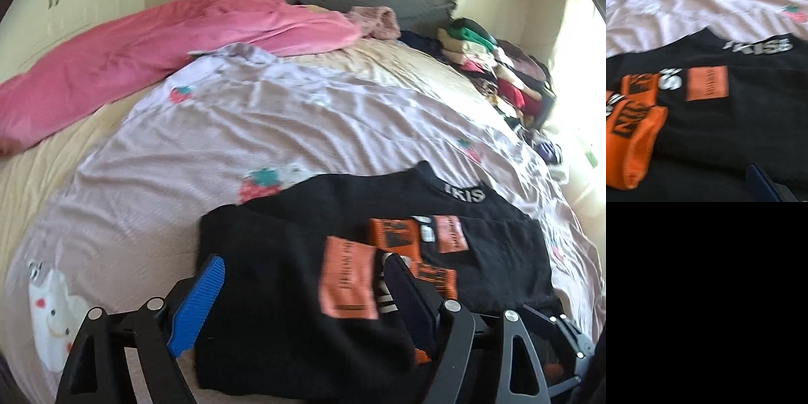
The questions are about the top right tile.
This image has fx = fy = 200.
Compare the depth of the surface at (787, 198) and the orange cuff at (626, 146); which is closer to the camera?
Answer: The surface at (787, 198).
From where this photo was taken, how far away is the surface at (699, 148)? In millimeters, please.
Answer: 163 mm.
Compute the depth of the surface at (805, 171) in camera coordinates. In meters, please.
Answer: 0.146 m.
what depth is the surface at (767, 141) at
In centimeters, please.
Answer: 16.8 cm.
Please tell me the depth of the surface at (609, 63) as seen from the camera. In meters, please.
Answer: 0.267 m.
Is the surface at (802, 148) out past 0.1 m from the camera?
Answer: Yes.
